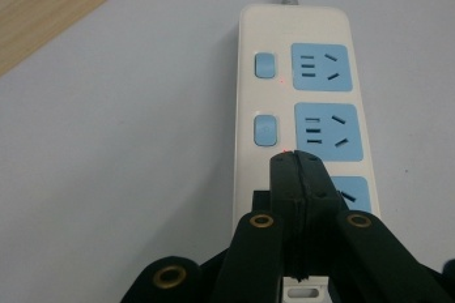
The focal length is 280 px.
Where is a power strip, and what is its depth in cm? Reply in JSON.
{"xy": [300, 111], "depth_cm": 15.3}
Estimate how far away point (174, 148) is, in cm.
17.1
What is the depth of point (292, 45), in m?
0.17
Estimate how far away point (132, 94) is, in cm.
18.3
